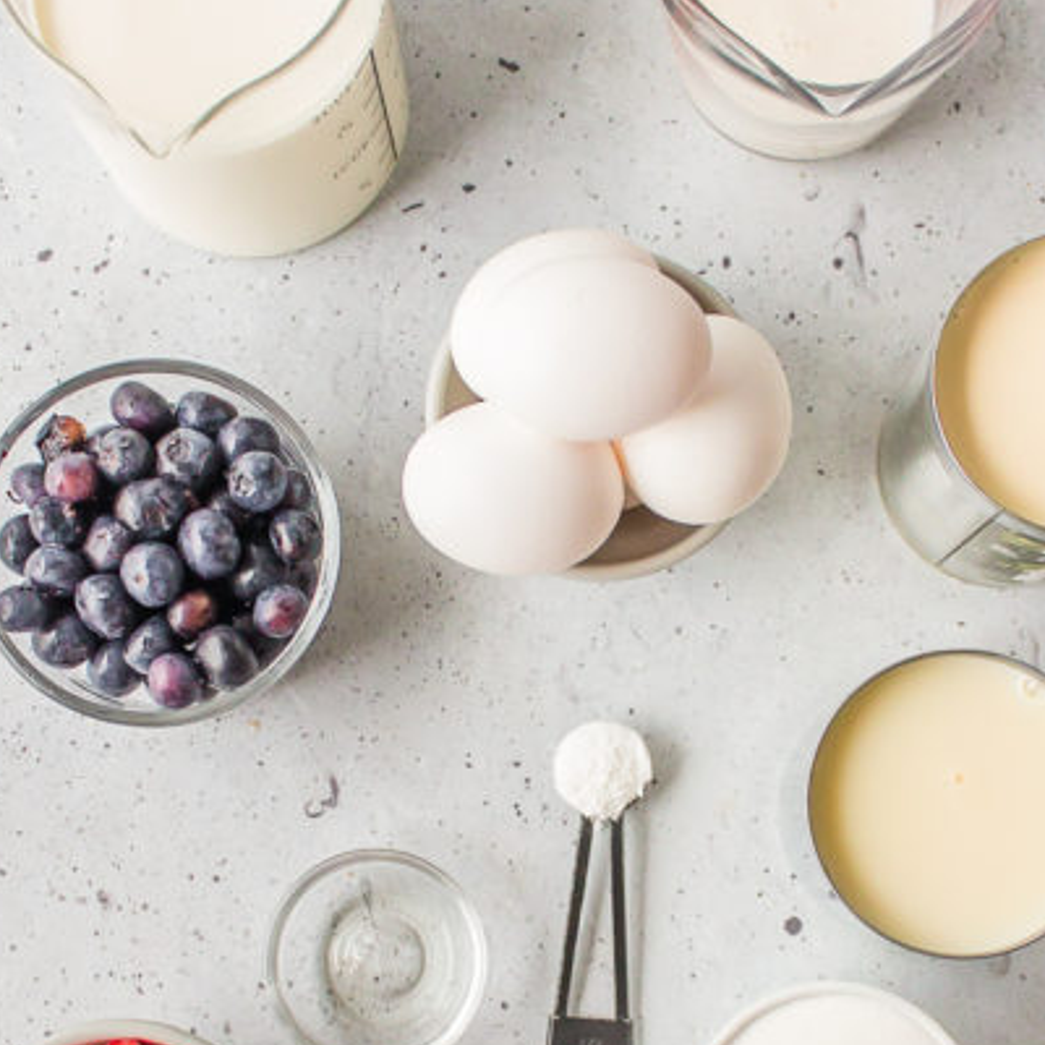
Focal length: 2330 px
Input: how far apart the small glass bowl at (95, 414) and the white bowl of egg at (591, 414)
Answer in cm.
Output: about 15.9 cm
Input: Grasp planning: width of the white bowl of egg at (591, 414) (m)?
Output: about 0.091 m
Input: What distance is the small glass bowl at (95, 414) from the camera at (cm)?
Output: about 61.4 cm
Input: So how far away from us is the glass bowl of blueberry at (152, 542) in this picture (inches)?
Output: about 22.7 in
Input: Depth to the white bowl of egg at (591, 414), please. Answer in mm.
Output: about 523 mm
